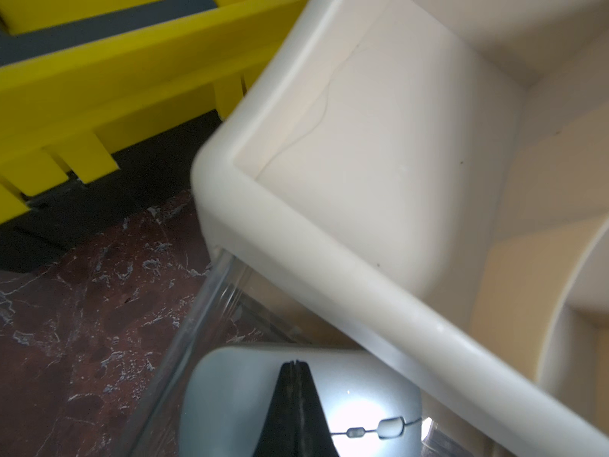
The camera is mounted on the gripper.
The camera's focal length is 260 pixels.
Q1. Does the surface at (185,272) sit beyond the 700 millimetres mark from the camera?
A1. nope

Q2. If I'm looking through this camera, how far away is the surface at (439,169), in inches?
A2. ~3.9 inches

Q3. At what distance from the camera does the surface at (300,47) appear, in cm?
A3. ~6.3 centimetres

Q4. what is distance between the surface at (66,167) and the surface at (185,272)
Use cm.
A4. ~15.4 centimetres

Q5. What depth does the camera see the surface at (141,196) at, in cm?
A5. ~25.0 centimetres

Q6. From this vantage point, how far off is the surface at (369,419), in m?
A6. ~0.097 metres

